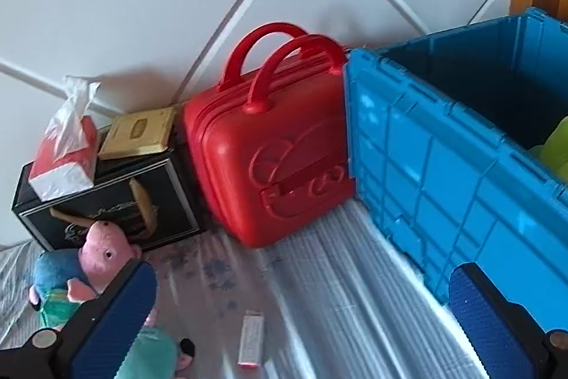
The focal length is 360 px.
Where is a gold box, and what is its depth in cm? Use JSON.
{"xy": [137, 130], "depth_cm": 49.1}
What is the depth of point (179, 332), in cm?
44.9
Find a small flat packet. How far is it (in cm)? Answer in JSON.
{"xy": [251, 340], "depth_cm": 42.7}
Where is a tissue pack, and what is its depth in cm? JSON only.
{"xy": [66, 150], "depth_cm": 39.5}
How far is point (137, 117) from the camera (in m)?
0.517
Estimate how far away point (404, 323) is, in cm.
43.9
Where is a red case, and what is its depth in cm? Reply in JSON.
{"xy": [270, 150], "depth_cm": 43.0}
